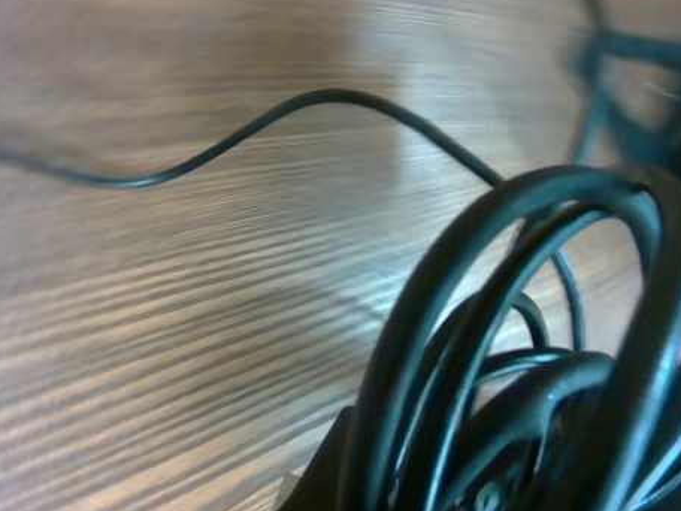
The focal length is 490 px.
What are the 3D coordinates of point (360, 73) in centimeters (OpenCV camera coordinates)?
(1.1, -9.4, 25.1)

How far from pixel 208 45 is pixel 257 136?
0.04 metres

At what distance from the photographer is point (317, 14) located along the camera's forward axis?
0.23 metres

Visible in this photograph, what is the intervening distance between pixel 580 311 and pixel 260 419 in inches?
12.68

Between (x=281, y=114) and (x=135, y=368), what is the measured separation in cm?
13.1

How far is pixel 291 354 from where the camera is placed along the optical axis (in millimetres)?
261

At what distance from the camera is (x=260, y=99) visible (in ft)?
0.73

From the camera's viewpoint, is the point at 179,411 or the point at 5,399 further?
the point at 179,411

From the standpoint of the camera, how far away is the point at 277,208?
239mm

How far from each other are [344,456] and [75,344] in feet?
0.56

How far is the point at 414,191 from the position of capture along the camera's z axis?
0.29 meters

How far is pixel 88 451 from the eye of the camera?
0.21 metres

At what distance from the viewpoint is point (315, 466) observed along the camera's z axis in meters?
0.07

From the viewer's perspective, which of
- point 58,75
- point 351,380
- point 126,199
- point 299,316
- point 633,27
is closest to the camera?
point 58,75

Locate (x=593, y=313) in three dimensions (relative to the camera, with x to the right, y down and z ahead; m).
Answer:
(0.247, 0.056, 0.452)

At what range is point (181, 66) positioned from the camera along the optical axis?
20.2 cm

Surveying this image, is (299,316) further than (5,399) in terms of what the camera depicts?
Yes

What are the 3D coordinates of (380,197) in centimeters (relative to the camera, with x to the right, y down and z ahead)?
(2.3, -3.2, 27.4)

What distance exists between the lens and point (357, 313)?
0.922 ft

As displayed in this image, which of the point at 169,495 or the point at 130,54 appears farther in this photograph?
the point at 169,495

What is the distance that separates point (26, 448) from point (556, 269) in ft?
1.22

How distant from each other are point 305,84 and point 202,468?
0.639 ft

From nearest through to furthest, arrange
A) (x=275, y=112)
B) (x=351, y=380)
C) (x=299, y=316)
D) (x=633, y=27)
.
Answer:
1. (x=275, y=112)
2. (x=299, y=316)
3. (x=351, y=380)
4. (x=633, y=27)
